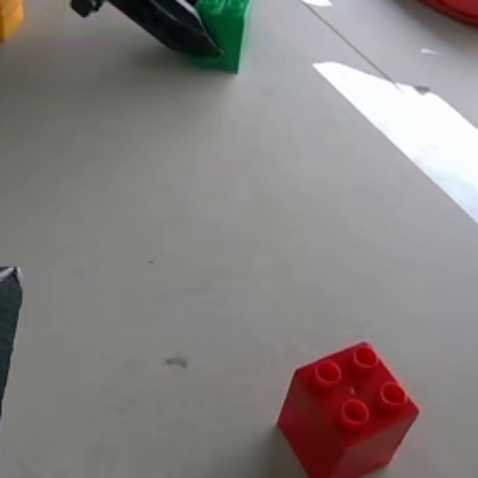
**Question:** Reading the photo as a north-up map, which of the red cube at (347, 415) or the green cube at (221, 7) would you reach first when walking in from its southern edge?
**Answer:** the red cube

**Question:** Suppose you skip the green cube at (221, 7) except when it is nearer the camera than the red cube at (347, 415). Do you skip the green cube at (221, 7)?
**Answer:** yes

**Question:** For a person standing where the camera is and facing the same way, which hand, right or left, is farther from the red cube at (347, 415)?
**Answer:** left

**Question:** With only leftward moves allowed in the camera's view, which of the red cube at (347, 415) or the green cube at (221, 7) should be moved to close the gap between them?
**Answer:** the red cube

